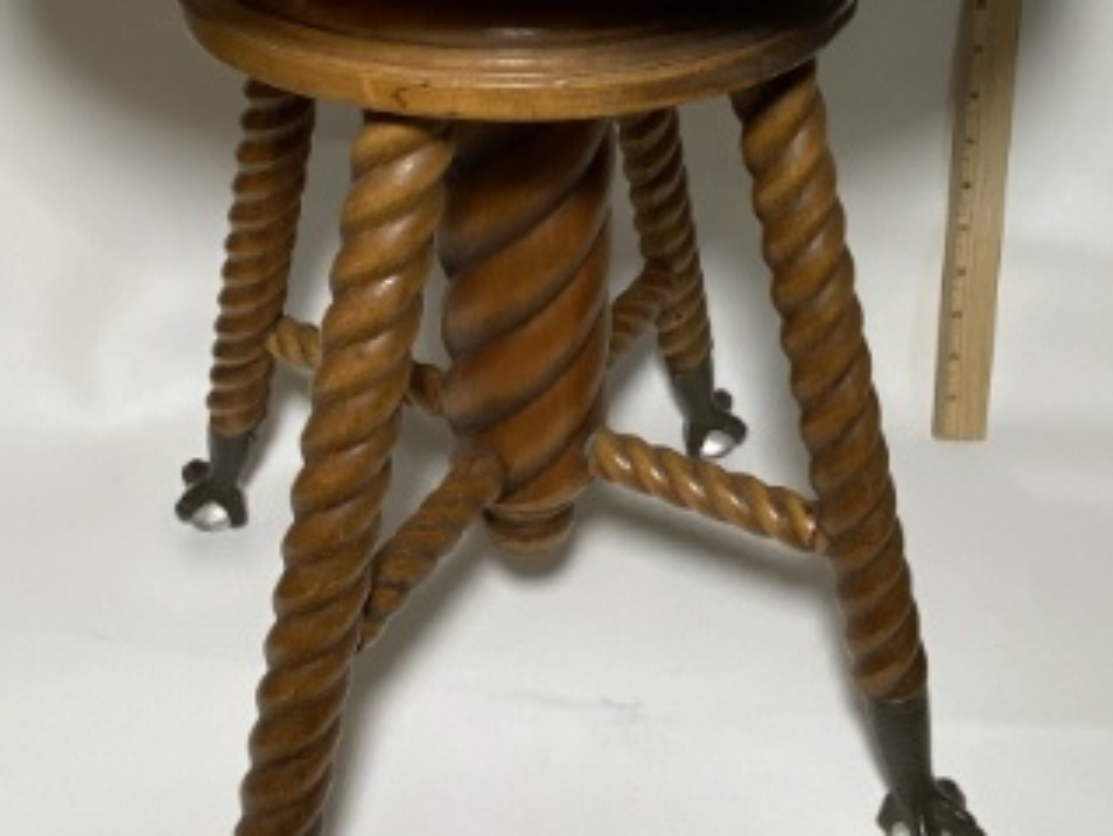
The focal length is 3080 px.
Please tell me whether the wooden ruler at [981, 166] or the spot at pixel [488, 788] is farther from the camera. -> The wooden ruler at [981, 166], I'd say.
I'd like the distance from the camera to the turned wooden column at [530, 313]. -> That's 128.9 centimeters.
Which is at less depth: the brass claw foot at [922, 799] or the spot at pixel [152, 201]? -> The closer one is the brass claw foot at [922, 799].
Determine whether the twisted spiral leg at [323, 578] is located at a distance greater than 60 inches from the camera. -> no
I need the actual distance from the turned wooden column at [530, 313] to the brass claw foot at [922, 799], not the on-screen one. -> They're about 26.7 centimeters apart.
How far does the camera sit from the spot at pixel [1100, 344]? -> 166.0 centimeters from the camera.
